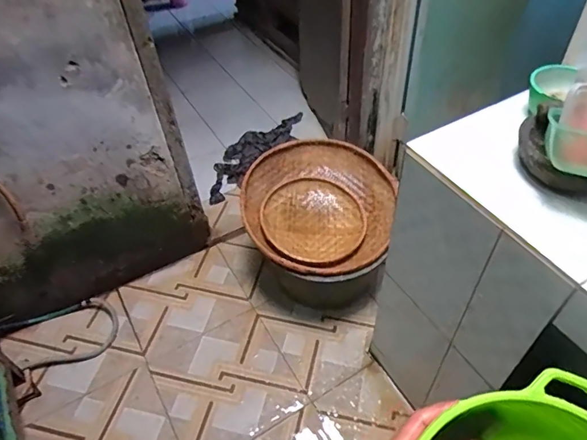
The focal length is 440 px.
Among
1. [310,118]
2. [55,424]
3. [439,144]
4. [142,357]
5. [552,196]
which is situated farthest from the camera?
[310,118]

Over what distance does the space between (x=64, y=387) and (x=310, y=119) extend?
1679 mm

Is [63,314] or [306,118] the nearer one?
[63,314]

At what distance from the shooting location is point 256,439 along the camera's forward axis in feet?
4.507

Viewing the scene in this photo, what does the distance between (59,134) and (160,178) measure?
353mm

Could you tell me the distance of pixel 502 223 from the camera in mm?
744

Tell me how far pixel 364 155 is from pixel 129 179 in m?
0.857

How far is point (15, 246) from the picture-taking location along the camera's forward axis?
1.417m

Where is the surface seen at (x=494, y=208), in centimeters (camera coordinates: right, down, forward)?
(35.5, -2.1, 76.1)

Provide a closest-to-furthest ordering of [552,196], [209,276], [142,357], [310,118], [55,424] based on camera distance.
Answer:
[552,196]
[55,424]
[142,357]
[209,276]
[310,118]

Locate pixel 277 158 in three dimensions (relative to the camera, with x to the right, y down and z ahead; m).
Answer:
(-0.059, -0.236, 1.686)

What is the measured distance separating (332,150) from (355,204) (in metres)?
0.249

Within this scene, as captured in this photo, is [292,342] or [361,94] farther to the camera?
[361,94]

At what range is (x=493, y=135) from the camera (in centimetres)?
88.0

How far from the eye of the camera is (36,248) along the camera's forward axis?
145.6cm

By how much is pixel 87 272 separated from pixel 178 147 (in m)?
0.588

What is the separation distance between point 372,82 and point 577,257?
128.5 centimetres

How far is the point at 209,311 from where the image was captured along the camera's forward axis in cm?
167.3

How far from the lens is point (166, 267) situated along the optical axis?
5.888 feet

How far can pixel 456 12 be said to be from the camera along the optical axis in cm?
157.4

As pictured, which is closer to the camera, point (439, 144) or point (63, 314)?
point (439, 144)

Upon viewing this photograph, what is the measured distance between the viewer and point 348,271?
1.431 meters

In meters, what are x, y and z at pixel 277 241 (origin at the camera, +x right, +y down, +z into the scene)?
(-0.054, 0.076, 1.526)
